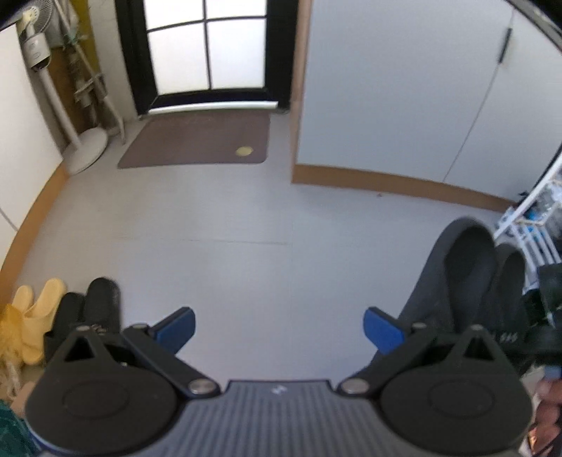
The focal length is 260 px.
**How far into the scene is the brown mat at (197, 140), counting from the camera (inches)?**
The distance from the camera to the brown mat at (197, 140) is 35.6 in.

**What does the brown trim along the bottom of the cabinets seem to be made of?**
The trim seems to be made of wood or a wood-like material.

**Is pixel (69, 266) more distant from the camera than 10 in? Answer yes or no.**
yes

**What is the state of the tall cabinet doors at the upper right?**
They are shut.

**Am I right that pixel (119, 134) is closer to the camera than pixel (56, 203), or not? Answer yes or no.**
no

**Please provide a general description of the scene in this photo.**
The photo shows an entryway with a pale floor, a brown mat in front of a dark-framed door, and tall white cabinets on the right. Yellow and black footwear is on the floor at the left, and the base of a fan stands in the upper left. A dark gripper with blue tips fills the bottom of the view, and part of a person's hand is visible at the right edge.

